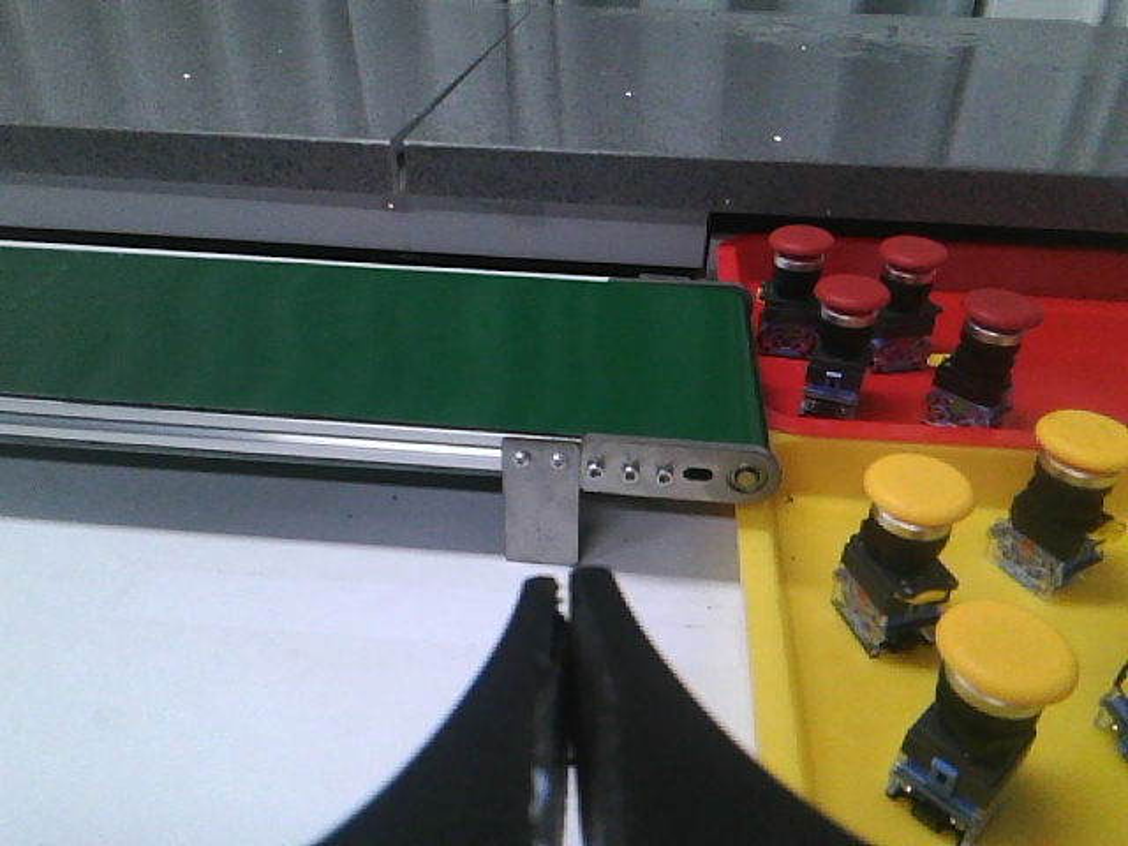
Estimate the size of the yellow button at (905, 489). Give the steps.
Real size ≈ 3.6 cm
Edge pixels: (866, 489), (972, 489)
Apparent size = 972 - 866 = 106 px
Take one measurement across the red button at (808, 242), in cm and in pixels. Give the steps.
Real size ≈ 3.7 cm
Edge pixels: (769, 242), (834, 242)
Apparent size = 834 - 769 = 65 px
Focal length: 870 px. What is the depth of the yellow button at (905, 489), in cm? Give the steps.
Distance from the camera = focal length · real size / apparent size = 870 · 3.6 / 106 = 29.5 cm
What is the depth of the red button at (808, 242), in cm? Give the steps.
Distance from the camera = focal length · real size / apparent size = 870 · 3.7 / 65 = 49.5 cm
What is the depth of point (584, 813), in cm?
8.8
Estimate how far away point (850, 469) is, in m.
0.423
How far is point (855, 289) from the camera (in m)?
0.450
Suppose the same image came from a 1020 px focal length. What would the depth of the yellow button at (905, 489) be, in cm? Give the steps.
Distance from the camera = focal length · real size / apparent size = 1020 · 3.6 / 106 = 34.6 cm
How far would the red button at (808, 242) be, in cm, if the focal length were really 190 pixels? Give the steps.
Distance from the camera = focal length · real size / apparent size = 190 · 3.7 / 65 = 10.8 cm
